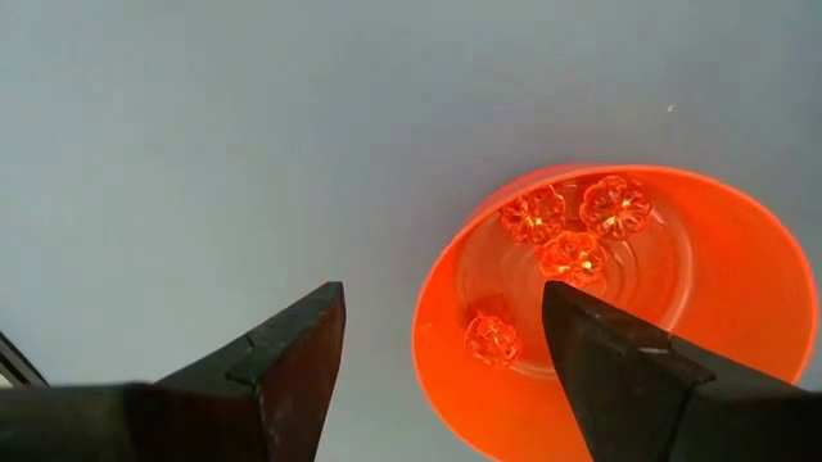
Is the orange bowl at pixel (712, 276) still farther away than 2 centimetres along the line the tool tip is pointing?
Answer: Yes.
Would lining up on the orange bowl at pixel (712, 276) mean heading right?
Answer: Yes.
